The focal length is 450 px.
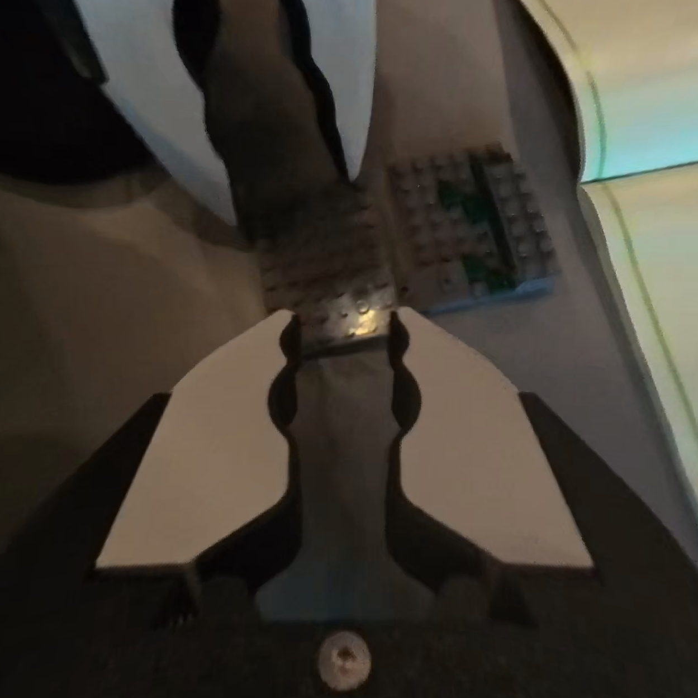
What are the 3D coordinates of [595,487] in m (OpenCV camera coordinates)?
(0.040, 0.023, 0.075)

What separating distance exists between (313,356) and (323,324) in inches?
0.49

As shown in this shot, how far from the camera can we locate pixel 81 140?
17.0 centimetres

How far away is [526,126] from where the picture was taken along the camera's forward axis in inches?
7.51

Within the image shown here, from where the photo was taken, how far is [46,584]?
0.198 feet

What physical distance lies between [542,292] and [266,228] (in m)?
0.110

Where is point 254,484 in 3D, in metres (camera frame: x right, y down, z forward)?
(-0.016, 0.022, 0.074)

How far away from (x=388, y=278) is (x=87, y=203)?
123mm

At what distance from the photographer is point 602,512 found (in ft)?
0.232

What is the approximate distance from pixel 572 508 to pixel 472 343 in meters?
0.101

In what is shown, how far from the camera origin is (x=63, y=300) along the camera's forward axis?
0.167 metres

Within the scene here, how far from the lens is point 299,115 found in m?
0.189

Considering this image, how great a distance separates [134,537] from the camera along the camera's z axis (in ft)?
0.218

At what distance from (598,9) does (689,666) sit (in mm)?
235

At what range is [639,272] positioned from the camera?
0.566 ft

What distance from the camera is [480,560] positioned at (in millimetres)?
64

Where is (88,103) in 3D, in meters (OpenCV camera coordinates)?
(-0.100, -0.094, 0.170)
